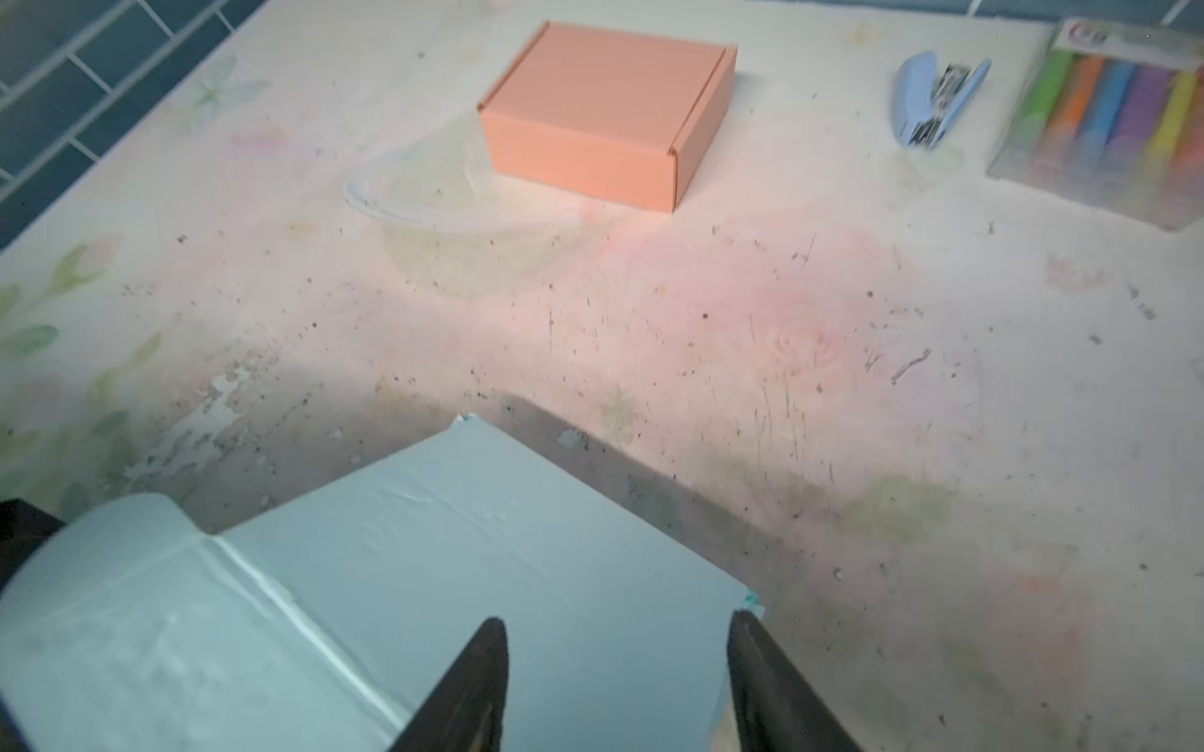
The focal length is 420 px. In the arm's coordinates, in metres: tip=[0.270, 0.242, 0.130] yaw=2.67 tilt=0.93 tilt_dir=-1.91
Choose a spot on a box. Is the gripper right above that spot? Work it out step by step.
Box: at (604, 108)
Spot straight below the gripper: (650, 625)
Error right in the picture ≈ -0.015 m
Error up in the picture ≈ 0.287 m
Picture right, in the arm's axes = (cos(yaw), sin(yaw)) = (cos(2.67), sin(2.67)) = (-0.891, 0.454)
Picture up, in the arm's axes = (-sin(yaw), cos(yaw)) = (-0.454, -0.891)
Move = error right × picture right + error up × picture up = -0.015 × (-0.891, 0.454) + 0.287 × (-0.454, -0.891) = (-0.117, -0.263) m
New position = tip + move = (0.270, 0.242) + (-0.117, -0.263) = (0.153, -0.021) m
Length of the move = √((-0.117)² + (-0.263)²) = 0.288 m
Lined up (within 0.02 m)? 0.288 ≥ 0.02, so no
